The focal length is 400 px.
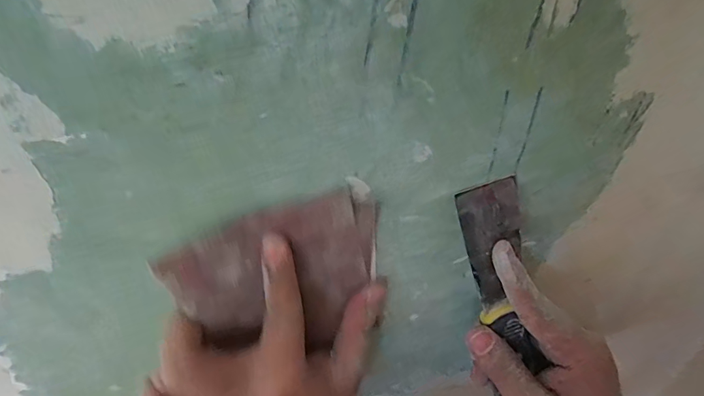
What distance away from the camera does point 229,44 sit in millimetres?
149

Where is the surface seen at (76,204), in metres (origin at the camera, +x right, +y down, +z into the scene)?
(-0.123, 0.003, 0.178)

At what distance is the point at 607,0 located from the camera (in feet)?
0.571

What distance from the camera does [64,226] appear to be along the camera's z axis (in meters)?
0.182

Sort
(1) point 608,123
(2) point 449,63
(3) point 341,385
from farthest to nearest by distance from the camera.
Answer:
(3) point 341,385
(1) point 608,123
(2) point 449,63

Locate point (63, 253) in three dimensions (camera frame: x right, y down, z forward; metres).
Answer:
(-0.139, 0.027, 0.191)

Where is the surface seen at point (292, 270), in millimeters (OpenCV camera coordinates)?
(-32, 39, 214)

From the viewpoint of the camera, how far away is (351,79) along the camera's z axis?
6.71 inches

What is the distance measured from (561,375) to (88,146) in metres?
0.275

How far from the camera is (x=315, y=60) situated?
16.1 centimetres

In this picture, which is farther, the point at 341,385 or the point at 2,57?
the point at 341,385

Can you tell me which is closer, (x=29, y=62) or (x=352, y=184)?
(x=29, y=62)

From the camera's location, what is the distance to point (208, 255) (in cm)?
19.3

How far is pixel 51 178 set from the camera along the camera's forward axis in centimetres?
16.7

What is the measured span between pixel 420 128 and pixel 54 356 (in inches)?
9.65

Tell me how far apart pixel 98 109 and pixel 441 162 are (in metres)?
0.156

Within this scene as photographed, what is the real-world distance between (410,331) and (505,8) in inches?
9.06

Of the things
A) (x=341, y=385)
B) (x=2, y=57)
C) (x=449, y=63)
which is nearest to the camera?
(x=2, y=57)

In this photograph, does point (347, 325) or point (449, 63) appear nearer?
point (449, 63)

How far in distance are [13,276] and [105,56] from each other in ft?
0.415

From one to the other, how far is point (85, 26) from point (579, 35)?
0.655ft

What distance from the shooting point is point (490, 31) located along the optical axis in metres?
0.170

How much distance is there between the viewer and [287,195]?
19.8 centimetres
